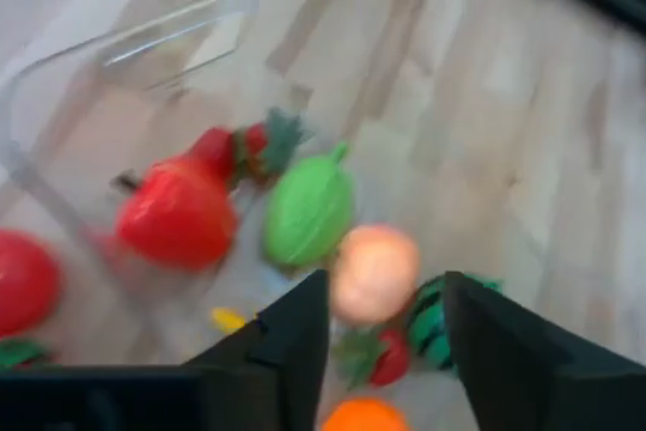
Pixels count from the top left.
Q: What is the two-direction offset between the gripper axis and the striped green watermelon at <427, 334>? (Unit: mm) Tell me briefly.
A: 32 mm right and 81 mm down, then it's aligned.
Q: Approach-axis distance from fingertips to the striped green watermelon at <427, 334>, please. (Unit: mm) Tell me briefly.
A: About 87 mm, forward only.
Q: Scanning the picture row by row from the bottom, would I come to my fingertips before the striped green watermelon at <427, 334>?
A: No.
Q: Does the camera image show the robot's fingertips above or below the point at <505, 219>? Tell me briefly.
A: The robot's fingertips appear below the point at <505, 219> in the camera image.
